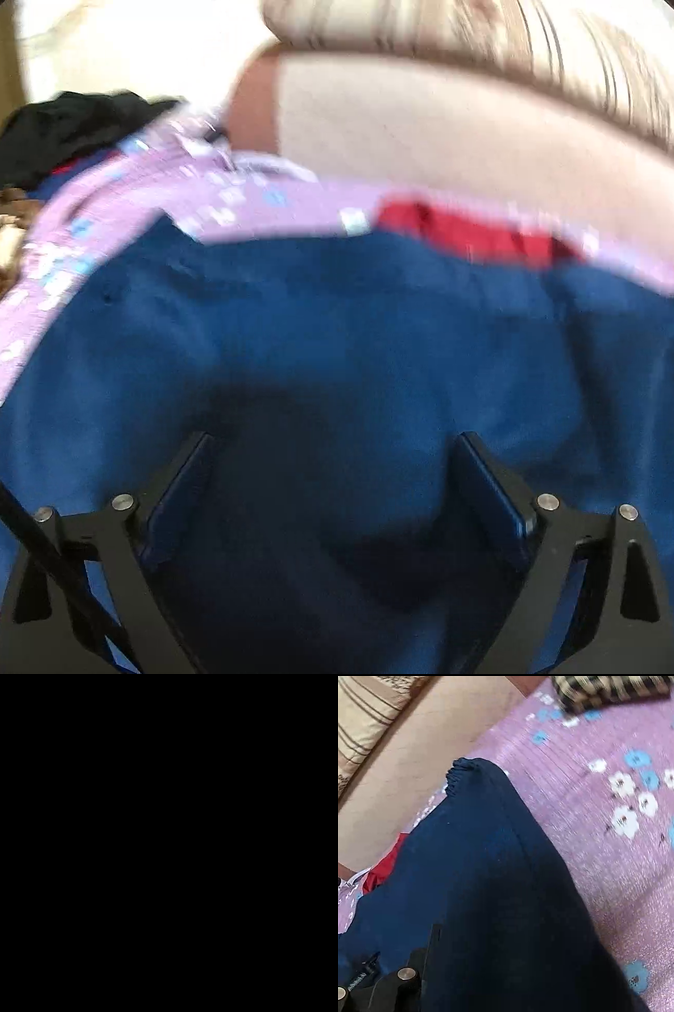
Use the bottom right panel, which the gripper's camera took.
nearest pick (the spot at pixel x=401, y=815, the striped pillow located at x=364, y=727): the striped pillow located at x=364, y=727
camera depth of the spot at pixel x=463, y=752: 46.9 cm
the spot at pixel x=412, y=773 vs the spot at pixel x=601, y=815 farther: the spot at pixel x=412, y=773
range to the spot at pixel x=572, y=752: 23.3 cm
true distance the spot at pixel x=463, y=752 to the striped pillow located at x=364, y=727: 22.8 cm
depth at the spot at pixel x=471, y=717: 43.2 cm
